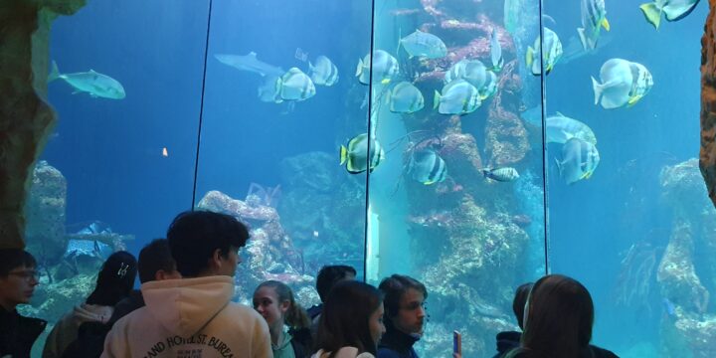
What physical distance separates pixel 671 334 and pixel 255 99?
47.5 m

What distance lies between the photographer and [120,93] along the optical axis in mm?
9219

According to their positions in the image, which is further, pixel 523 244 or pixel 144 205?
pixel 144 205

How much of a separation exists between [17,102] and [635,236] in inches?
1372

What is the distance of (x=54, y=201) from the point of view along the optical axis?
1009cm

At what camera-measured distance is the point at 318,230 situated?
61.8 feet

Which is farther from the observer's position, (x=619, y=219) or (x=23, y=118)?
(x=619, y=219)

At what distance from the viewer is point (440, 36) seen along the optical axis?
41.1 ft

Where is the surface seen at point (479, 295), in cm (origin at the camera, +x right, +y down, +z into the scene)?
(249, 239, 1066)

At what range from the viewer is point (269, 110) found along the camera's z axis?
176 ft

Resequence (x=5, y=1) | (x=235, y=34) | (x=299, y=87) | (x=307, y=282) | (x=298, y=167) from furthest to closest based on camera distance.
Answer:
(x=235, y=34) > (x=298, y=167) > (x=307, y=282) > (x=299, y=87) > (x=5, y=1)

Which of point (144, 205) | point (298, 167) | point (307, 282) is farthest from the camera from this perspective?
point (144, 205)

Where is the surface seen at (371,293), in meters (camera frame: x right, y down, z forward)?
(0.05, 0.41, 1.88)

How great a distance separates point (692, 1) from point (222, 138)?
2276 inches

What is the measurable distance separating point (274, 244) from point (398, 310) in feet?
36.4

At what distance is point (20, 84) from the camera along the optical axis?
2.76 metres

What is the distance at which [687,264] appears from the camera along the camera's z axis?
13961mm

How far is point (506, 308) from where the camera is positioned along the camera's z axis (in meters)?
11.1

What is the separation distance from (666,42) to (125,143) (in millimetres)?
37715

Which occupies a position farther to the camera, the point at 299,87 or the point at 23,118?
the point at 299,87

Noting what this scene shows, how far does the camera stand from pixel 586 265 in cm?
4203

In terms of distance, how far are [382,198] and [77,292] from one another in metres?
8.39

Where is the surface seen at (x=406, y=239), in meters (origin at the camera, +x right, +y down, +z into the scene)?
(1.35, 1.68, 14.56)
